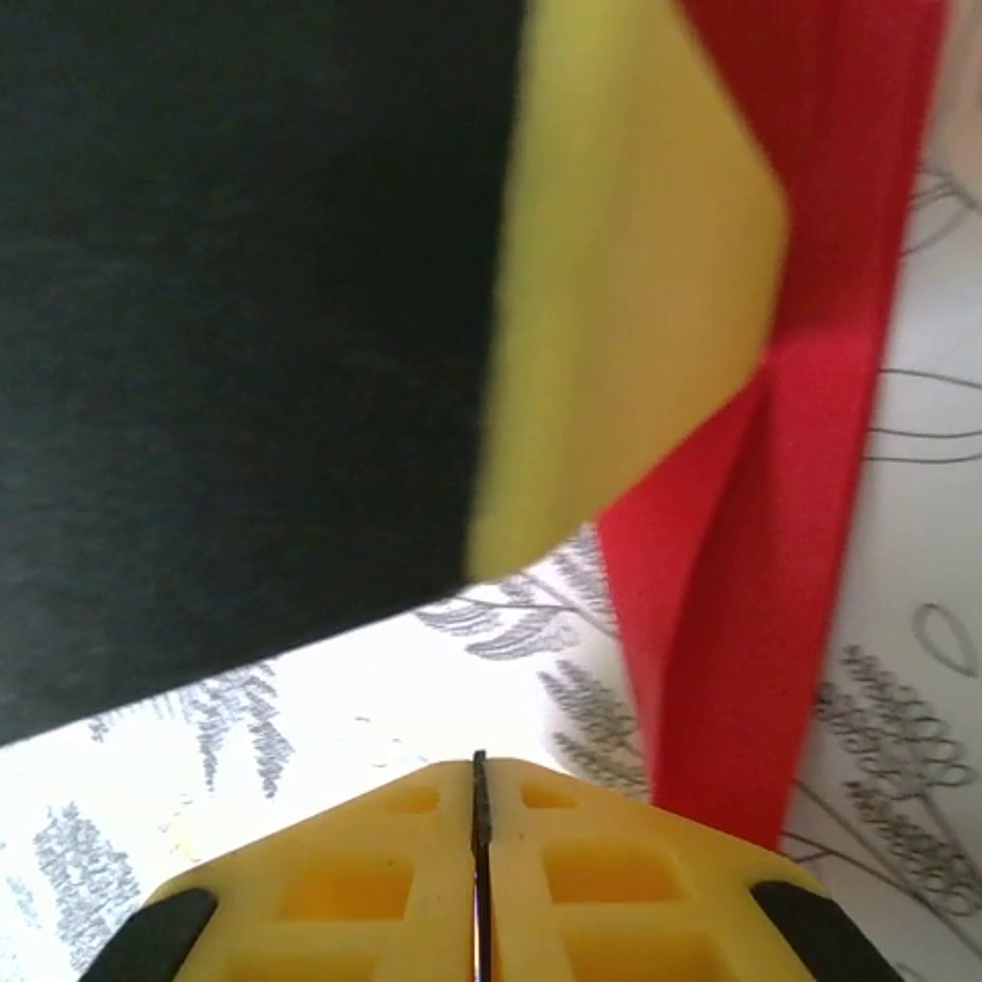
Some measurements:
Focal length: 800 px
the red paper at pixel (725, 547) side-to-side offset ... 1 inch right
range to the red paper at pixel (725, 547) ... 3 inches
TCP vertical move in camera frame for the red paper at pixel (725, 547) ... Up
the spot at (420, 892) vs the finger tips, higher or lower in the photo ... Lower
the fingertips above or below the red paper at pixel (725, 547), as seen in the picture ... Below
